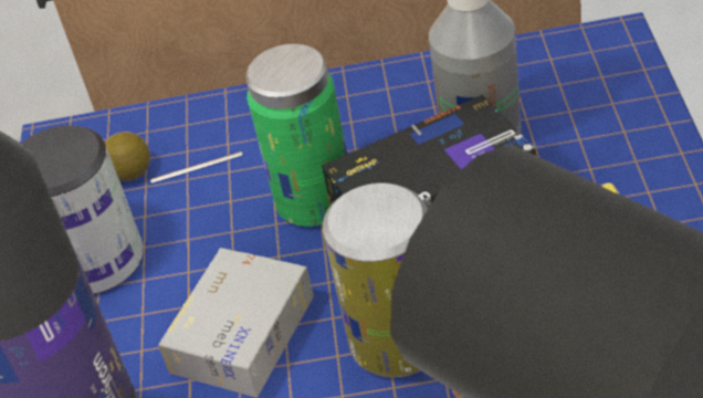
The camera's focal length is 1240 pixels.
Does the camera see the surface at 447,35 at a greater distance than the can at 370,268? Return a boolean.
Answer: True
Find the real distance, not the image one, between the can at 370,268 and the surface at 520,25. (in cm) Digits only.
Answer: 72.6
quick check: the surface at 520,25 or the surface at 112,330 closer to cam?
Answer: surface at 112,330
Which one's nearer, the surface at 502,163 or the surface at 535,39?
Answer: surface at 502,163
